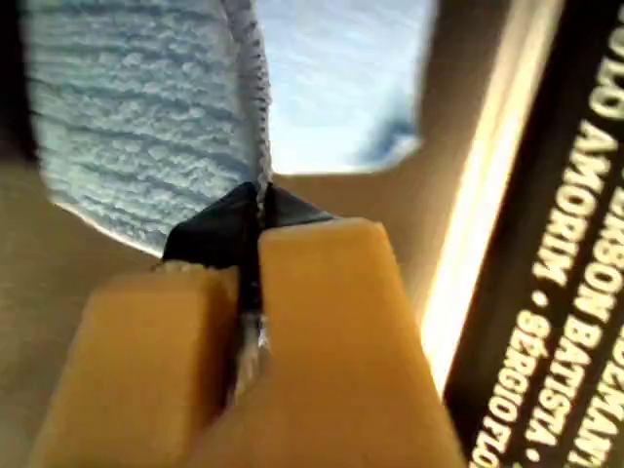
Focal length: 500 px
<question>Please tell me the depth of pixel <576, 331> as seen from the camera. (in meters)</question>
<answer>0.472 m</answer>
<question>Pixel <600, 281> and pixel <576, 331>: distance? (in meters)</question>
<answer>0.056 m</answer>
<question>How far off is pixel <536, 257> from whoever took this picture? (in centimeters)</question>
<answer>48.0 cm</answer>
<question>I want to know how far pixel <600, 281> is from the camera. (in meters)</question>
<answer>0.449 m</answer>
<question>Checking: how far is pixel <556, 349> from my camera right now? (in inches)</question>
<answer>19.2 in</answer>
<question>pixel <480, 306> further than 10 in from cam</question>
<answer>Yes</answer>
